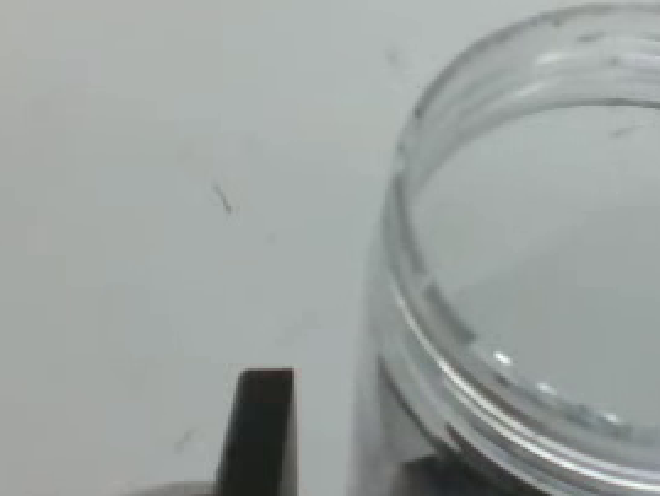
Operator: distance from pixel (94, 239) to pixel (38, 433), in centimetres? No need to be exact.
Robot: 6
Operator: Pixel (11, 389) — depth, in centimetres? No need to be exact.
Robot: 35
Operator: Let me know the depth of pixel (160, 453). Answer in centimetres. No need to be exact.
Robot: 34
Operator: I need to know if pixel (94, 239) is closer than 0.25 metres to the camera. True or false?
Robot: False.
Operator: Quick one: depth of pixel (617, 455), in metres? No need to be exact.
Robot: 0.15
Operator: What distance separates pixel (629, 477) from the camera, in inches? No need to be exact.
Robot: 6
